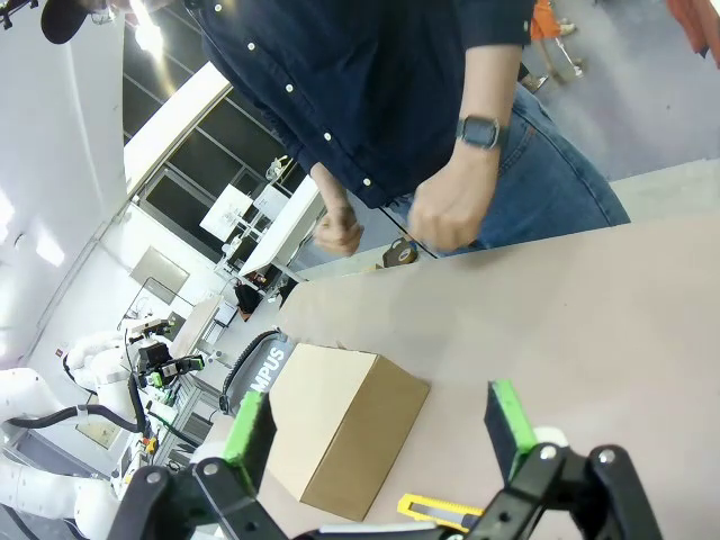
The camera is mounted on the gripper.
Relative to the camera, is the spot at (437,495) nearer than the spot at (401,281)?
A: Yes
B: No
A: Yes
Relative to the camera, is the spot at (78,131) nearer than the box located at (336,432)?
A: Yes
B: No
B: No
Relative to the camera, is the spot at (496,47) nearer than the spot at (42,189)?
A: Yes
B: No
A: Yes
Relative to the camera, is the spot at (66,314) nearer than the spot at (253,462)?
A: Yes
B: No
B: No
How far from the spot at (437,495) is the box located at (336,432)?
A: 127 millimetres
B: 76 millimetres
A: 127 millimetres
